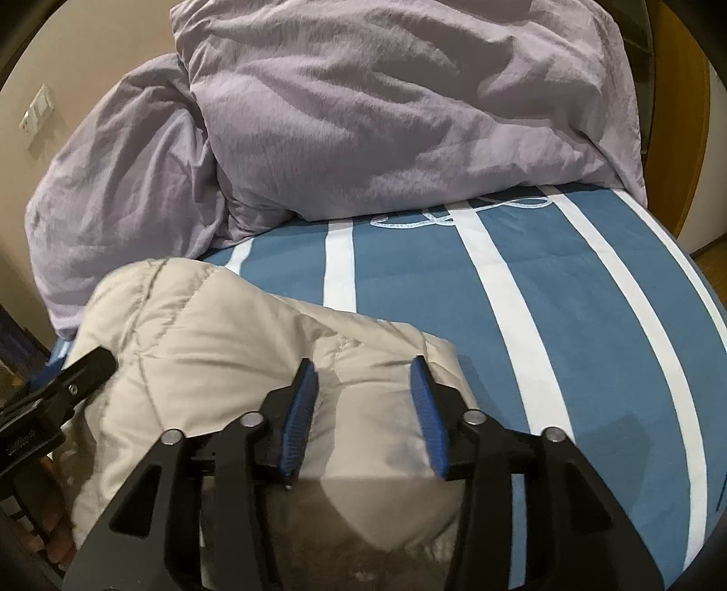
Q: Please estimate how far the bed near <568, 296> lies from point <148, 231>.
(A) 47 cm (B) 86 cm
A: (A) 47 cm
Q: For this image, determine the depth of point <174, 311>.
(A) 35 cm (B) 59 cm (C) 21 cm (D) 12 cm
A: (D) 12 cm
Q: Which object, point <280, 211> or the bed near <568, 296>, has more distance to the camera?
(A) the bed near <568, 296> (B) point <280, 211>
A: (B) point <280, 211>
Q: what is distance of point <476, 346> to the camera
(A) 25 cm (B) 18 cm
A: (B) 18 cm
Q: i need the depth for point <203, 442>
(A) 20 cm (B) 7 cm (C) 12 cm (D) 35 cm
A: (B) 7 cm
Q: What's the distance from my viewpoint to point <148, 231>?
(A) 60 cm (B) 29 cm
A: (B) 29 cm
